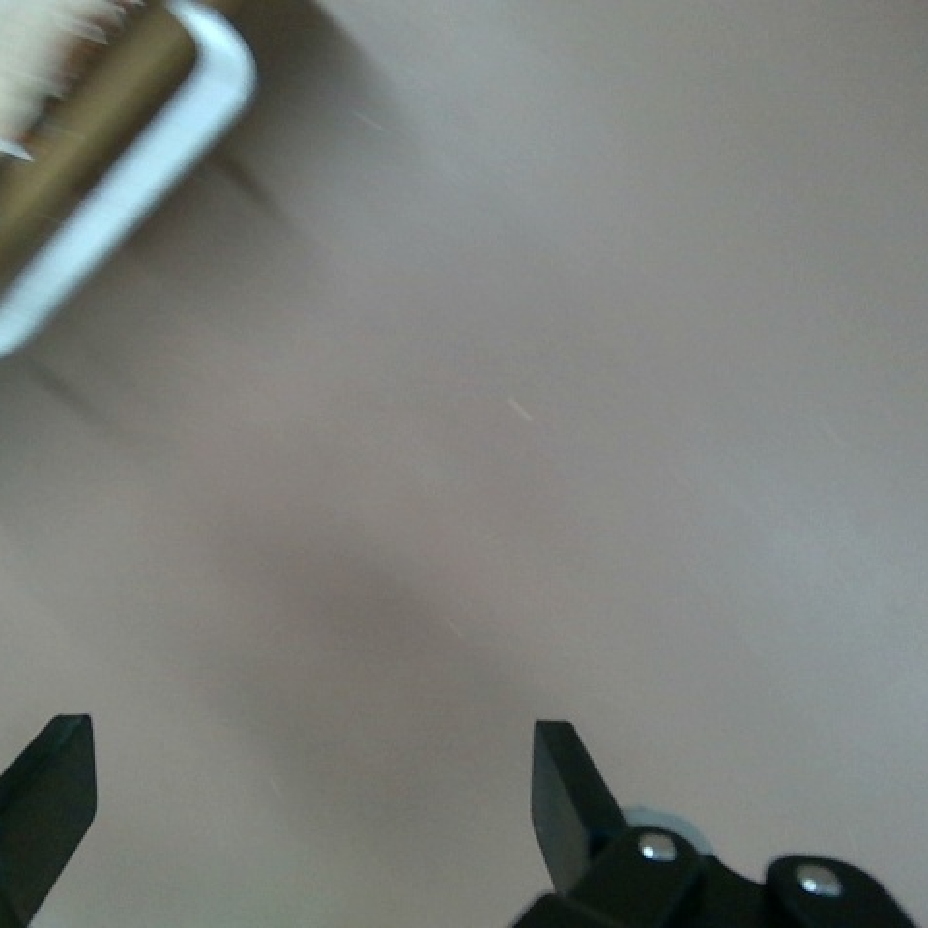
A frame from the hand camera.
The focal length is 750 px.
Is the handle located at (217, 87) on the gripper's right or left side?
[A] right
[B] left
B
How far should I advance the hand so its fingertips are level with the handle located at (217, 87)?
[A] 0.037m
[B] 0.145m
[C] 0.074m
B
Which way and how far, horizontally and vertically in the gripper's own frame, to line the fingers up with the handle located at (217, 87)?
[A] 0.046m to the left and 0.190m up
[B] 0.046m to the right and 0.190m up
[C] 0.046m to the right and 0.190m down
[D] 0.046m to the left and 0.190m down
A
